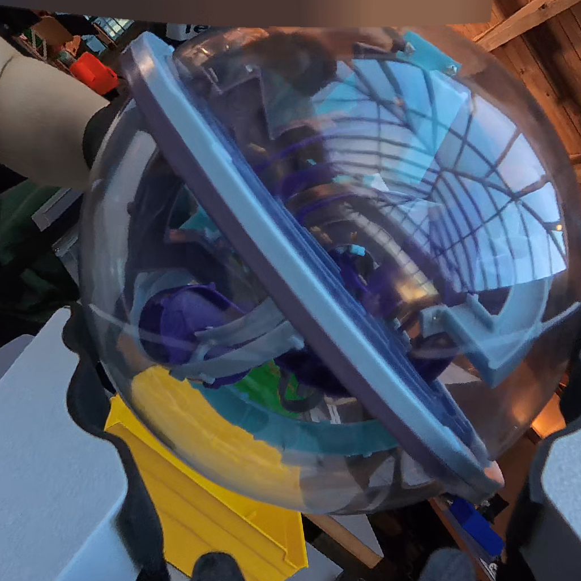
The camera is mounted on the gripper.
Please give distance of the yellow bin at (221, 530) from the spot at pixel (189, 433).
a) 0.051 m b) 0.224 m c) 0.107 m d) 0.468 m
d)
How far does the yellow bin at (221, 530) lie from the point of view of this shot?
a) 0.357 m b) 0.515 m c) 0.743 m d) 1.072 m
b)
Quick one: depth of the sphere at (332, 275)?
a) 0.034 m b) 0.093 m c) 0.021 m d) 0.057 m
b)
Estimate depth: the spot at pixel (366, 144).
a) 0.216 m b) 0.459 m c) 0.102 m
c)
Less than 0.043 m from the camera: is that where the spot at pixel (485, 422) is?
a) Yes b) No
b)
